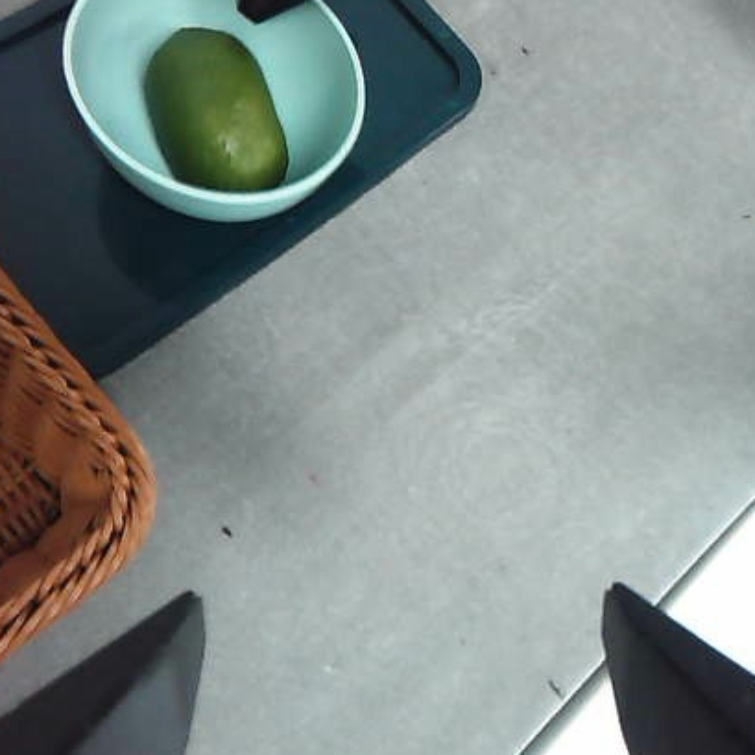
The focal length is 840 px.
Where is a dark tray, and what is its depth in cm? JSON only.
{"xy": [111, 266], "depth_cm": 37.6}
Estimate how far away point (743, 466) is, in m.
0.422
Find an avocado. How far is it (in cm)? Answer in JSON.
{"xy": [211, 106], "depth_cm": 35.8}
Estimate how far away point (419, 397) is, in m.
0.395
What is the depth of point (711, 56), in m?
0.490
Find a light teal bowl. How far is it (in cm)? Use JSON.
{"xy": [128, 11], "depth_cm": 36.6}
